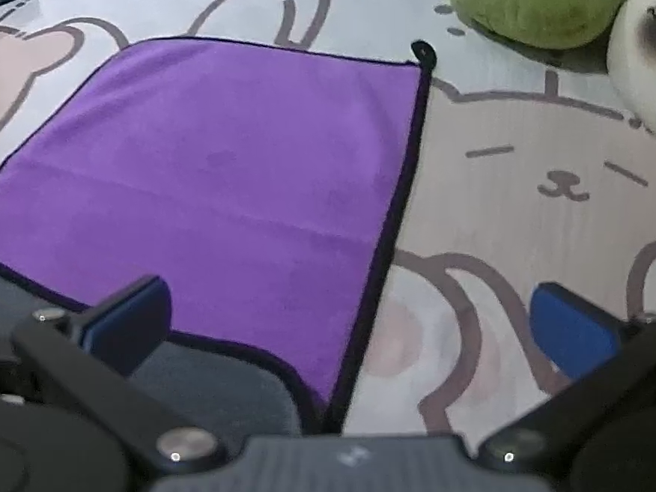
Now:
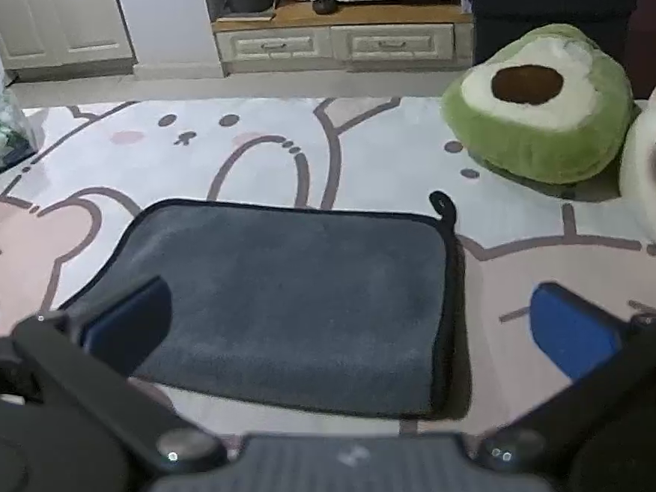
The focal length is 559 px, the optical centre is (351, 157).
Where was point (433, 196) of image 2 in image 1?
[416, 44]
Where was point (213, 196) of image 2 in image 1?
[196, 28]
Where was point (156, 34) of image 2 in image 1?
out of view
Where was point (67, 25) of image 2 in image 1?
out of view
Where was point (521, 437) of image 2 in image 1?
on the gripper
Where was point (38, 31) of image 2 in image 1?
out of view
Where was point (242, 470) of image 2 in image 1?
on the gripper
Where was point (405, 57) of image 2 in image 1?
out of view
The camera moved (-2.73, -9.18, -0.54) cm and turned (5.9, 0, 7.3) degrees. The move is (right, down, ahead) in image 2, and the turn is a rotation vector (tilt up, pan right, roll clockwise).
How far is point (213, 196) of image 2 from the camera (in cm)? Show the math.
Same point in image 1: (196, 28)
Lens distortion: too large to triangulate
Depth by eye ~ 53.6 cm
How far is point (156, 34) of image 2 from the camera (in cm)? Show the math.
Same point in image 1: out of view, so can't triangulate
Depth by eye ~ 233.2 cm
